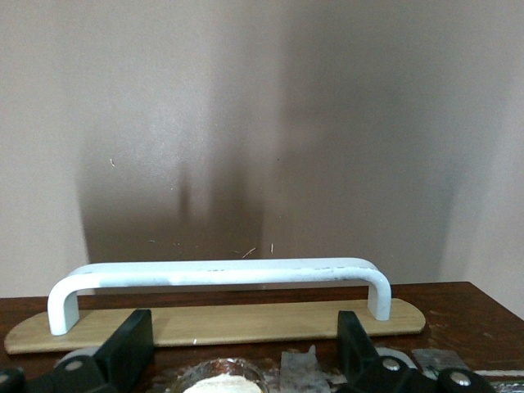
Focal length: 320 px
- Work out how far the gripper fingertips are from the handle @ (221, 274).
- 3 cm
